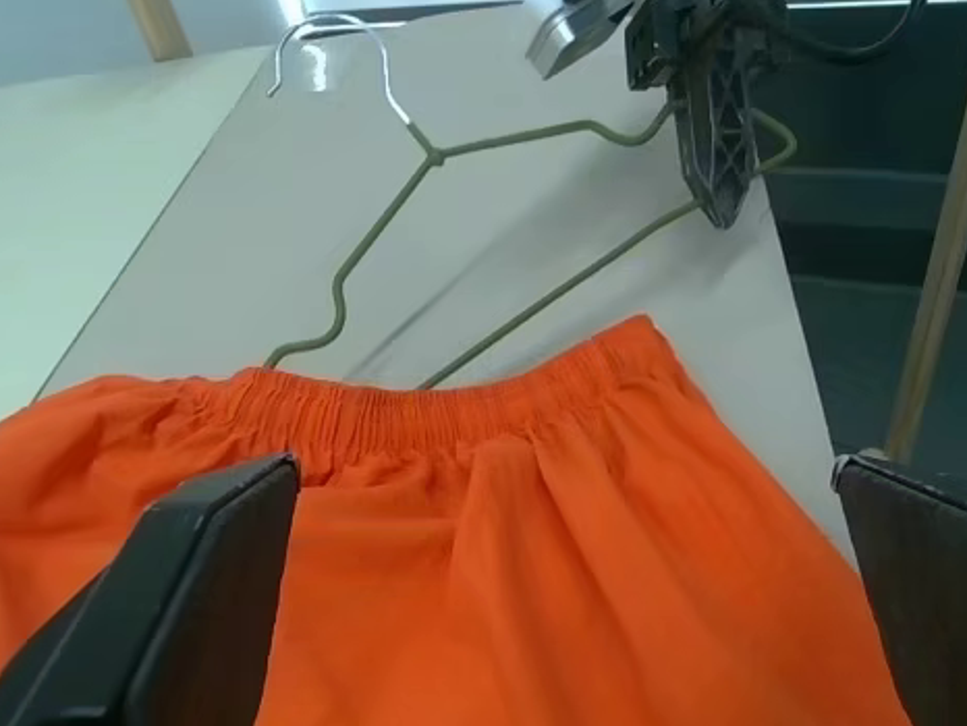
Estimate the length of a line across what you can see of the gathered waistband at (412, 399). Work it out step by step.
Actual size ≈ 18.4 cm
Edge pixels: (231, 424), (677, 363)
Size in pixels = sqrt((677 - 231)^2 + (424 - 363)^2) = 450 px
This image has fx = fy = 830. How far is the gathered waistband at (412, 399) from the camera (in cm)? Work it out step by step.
Distance from the camera = focal length * actual size / size in pixels = 830 * 18.4 / 450 = 33.9 cm
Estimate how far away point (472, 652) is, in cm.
26.2
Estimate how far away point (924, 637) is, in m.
0.084
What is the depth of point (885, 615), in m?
0.093
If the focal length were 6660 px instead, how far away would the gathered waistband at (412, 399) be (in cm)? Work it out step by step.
Distance from the camera = focal length * actual size / size in pixels = 6660 * 18.4 / 450 = 272.3 cm
